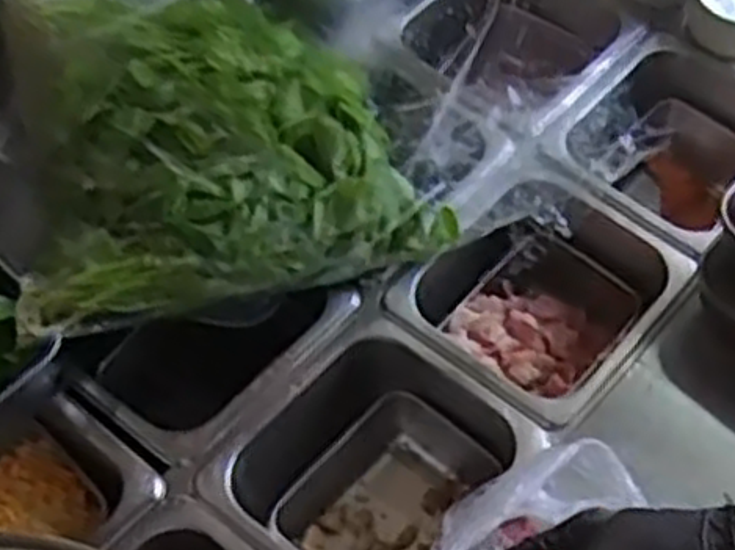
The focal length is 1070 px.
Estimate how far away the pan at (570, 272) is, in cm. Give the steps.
Edges: (411, 269), (605, 398)
Actual span ≈ 16.8 cm
Span in the image = √((605 − 411)² + (398 − 269)²) = 233 px
Distance = focal length × actual span / span in the image = 1070 × 16.8 / 233 = 77.2 cm
